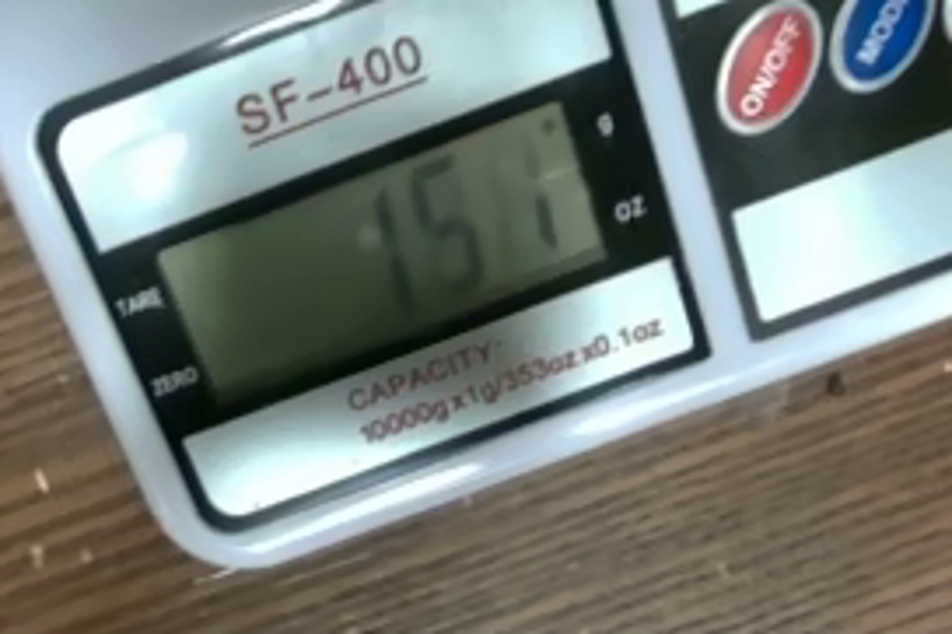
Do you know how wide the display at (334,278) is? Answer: 0.020 m
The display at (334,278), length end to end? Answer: 0.051 m
